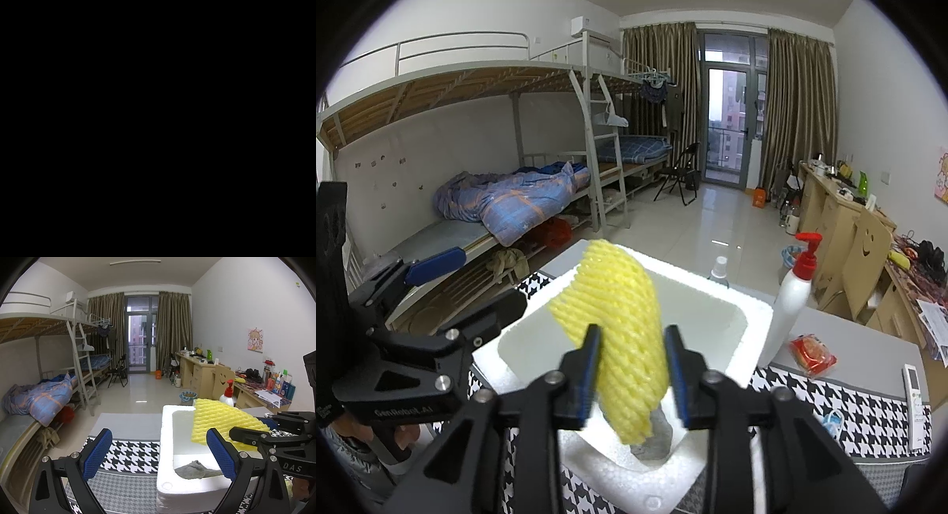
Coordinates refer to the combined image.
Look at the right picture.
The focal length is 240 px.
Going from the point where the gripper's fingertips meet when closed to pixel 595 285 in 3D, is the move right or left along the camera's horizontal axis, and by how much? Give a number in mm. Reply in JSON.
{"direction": "left", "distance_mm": 24}

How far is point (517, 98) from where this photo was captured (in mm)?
1871

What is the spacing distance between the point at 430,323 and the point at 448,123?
5.455 feet

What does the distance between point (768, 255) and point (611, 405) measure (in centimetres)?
221.9

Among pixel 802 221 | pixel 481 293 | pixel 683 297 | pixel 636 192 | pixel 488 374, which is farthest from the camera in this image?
pixel 636 192

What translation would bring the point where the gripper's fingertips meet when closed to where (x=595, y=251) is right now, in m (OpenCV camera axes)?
(-0.026, -0.048, 0.030)

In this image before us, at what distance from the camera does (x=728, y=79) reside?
260.9cm

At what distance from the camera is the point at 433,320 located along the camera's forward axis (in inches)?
47.04

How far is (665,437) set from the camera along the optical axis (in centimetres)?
11.1

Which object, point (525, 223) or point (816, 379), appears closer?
point (816, 379)

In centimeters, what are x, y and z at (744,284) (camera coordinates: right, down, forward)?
(80.4, 10.8, 162.5)

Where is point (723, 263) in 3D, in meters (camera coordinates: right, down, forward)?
(0.118, -0.007, 0.297)

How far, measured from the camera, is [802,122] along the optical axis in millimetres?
2285

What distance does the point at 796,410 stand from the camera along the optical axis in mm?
55

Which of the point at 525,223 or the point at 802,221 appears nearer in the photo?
the point at 525,223

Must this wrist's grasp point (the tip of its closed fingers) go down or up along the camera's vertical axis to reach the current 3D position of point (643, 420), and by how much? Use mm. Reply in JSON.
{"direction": "down", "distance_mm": 29}

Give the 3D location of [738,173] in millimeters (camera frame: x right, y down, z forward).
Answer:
(1680, -1528, 3381)

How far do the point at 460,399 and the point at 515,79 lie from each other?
213.3 centimetres

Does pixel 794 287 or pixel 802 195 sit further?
pixel 802 195

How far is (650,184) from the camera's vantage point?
11.450 ft

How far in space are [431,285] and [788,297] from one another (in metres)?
1.447

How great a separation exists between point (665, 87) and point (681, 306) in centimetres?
304.0

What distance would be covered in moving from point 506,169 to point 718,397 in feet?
8.876

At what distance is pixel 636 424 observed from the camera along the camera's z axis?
8.9 cm

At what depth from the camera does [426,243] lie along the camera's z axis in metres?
1.229

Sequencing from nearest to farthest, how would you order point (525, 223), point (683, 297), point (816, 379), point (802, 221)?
point (683, 297) < point (816, 379) < point (525, 223) < point (802, 221)

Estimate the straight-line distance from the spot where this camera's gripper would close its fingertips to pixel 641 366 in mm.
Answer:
31
